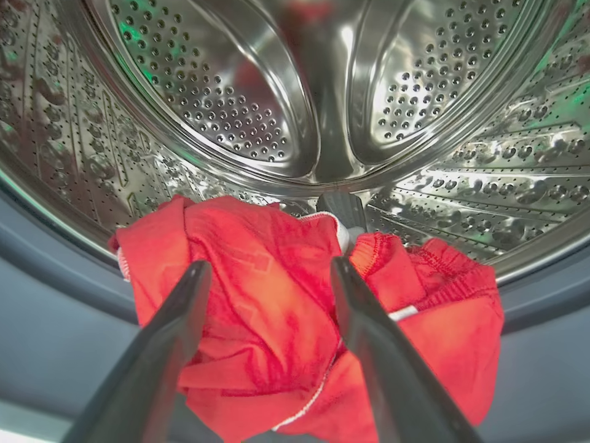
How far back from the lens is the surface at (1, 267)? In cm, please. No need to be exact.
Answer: Somewhere near 13 cm.
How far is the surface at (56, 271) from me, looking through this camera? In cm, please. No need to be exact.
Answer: Roughly 15 cm.
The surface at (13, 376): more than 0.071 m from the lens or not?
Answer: yes
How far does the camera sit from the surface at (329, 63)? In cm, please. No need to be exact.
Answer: That's 34 cm.
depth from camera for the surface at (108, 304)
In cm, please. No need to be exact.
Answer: That's 16 cm.
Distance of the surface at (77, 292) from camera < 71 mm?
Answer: no
